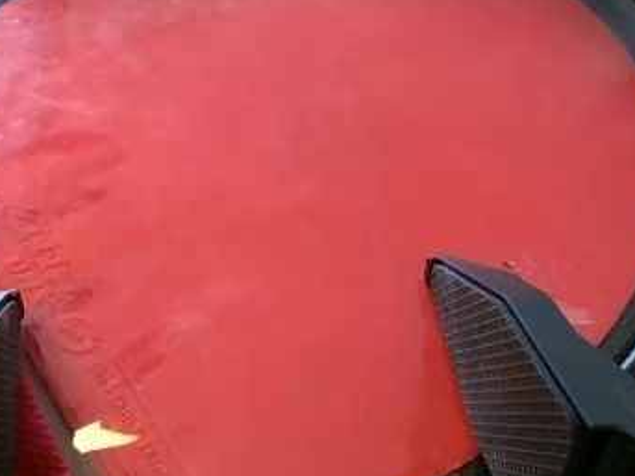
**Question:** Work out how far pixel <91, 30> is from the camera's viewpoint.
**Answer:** ~15 cm

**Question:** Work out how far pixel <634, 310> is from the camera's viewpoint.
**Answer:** ~14 cm

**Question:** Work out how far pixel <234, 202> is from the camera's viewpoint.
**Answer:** ~14 cm

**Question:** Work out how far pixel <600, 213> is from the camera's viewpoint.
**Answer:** ~14 cm

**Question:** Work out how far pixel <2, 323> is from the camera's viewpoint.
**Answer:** ~11 cm

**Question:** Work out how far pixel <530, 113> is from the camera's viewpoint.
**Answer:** ~15 cm

